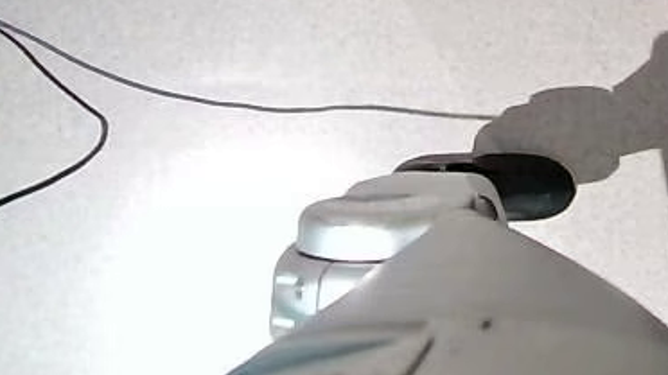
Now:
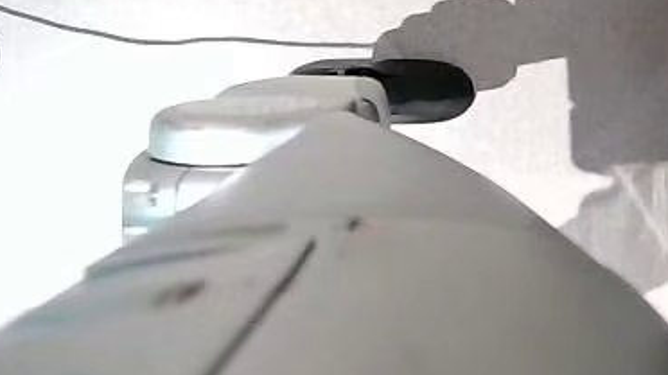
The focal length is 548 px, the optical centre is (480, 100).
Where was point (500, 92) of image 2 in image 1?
[600, 187]
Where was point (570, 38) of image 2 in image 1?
[665, 128]
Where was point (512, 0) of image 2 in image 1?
[610, 89]
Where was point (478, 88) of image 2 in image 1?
[578, 183]
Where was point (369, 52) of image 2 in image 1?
[468, 147]
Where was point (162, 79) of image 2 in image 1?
[281, 173]
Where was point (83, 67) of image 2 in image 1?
[215, 162]
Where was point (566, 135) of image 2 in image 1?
out of view
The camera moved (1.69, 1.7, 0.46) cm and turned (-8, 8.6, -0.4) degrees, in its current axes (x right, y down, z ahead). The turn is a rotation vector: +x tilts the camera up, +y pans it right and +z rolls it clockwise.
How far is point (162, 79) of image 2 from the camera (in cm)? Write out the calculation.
Match in image 1: (281, 173)
Lens distortion: too large to triangulate
Depth ≈ 59.4 cm
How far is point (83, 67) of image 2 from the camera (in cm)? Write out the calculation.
Match in image 1: (215, 162)
Lens distortion: too large to triangulate
Depth ≈ 58.3 cm
